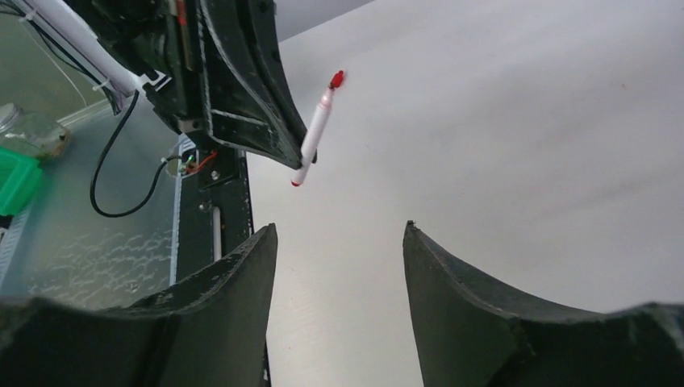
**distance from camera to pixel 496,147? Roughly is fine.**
45 cm

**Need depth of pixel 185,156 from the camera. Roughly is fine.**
62 cm

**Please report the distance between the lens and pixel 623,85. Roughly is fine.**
44 cm

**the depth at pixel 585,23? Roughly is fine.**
52 cm

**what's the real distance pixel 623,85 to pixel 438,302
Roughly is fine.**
51 cm

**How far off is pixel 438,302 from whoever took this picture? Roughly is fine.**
9 cm

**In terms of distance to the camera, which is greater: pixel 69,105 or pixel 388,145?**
Pixel 69,105

